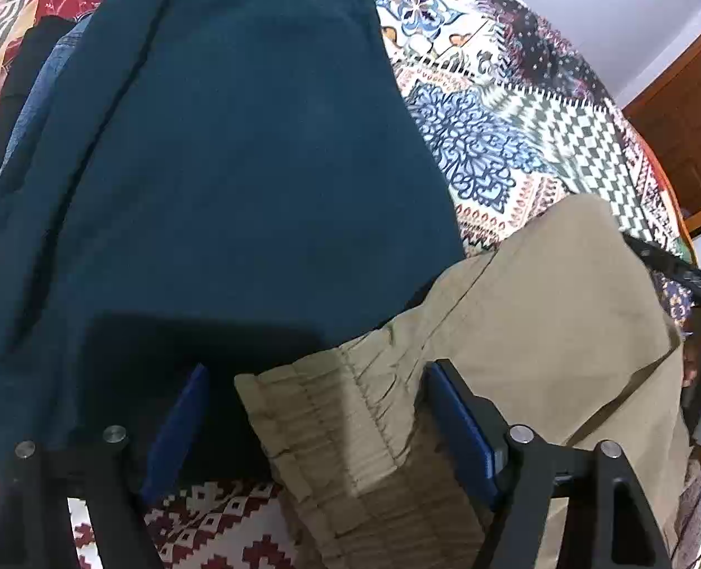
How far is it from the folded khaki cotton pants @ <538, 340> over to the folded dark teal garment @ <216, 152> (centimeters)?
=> 14.2 cm
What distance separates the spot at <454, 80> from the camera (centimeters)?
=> 24.3 cm
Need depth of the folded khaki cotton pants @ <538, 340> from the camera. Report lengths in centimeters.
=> 11.4 cm
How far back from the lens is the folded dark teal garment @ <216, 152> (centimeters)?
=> 11.8 cm
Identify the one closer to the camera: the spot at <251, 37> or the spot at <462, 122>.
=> The spot at <251, 37>
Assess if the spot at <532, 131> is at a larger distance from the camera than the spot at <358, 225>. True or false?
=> True
